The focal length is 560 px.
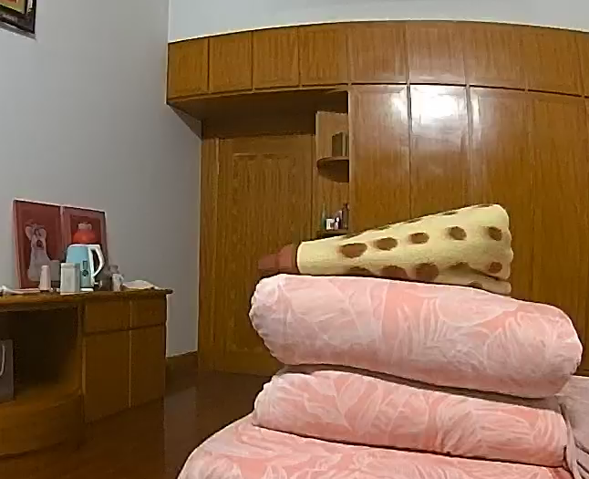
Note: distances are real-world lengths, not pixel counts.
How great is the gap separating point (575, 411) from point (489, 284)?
326 millimetres

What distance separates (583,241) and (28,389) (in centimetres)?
313.1

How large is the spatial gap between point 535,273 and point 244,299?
2112 mm

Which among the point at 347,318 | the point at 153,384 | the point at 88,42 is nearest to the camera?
the point at 347,318

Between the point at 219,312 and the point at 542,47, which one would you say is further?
the point at 219,312

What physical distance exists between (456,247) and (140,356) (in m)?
2.105

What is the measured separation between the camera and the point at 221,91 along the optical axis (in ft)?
12.655

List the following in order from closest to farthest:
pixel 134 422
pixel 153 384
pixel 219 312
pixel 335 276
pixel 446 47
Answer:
pixel 335 276 < pixel 134 422 < pixel 153 384 < pixel 446 47 < pixel 219 312

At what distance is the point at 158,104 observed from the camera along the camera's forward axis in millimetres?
3855

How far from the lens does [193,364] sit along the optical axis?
4.148 meters

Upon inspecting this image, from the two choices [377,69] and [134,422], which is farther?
[377,69]

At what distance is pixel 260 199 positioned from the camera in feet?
13.866

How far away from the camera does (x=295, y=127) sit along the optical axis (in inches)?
164.64

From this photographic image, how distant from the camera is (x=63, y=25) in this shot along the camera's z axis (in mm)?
2871

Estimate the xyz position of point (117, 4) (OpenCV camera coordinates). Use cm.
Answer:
(-106.9, -161.7, 337.5)

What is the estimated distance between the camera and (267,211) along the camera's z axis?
13.778ft

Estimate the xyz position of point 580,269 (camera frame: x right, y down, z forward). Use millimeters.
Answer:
(1747, 82, 3115)

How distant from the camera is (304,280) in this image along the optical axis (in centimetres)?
112.1

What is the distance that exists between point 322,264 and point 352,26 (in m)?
2.945

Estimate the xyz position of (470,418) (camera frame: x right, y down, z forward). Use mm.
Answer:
(331, 308, 960)

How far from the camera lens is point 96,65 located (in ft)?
10.415

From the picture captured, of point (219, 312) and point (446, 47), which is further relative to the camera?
point (219, 312)

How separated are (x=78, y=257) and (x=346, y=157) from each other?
1.928m
